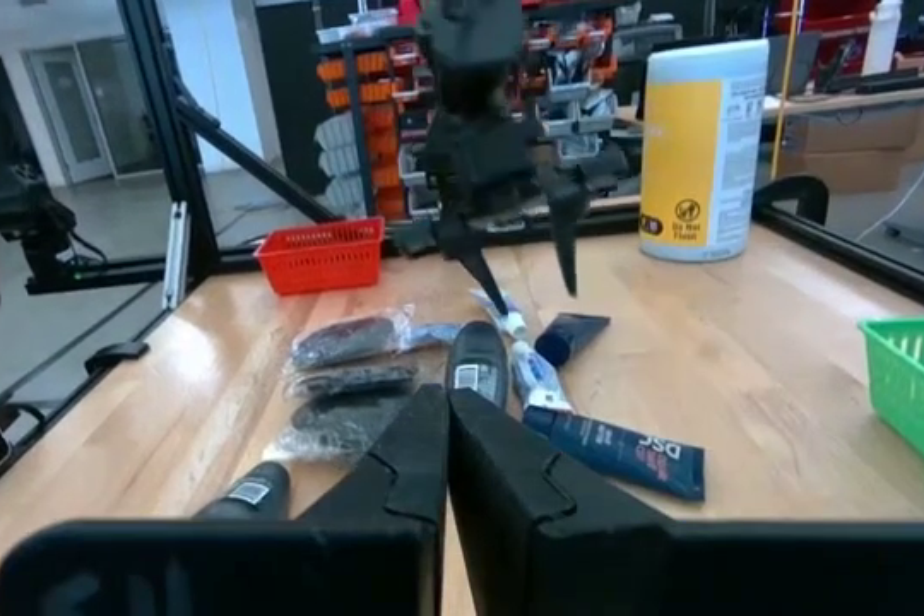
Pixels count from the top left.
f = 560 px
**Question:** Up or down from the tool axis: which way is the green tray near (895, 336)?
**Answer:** down

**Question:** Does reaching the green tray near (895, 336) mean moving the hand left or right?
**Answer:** right

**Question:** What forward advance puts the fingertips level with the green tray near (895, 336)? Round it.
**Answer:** approx. 0.21 m

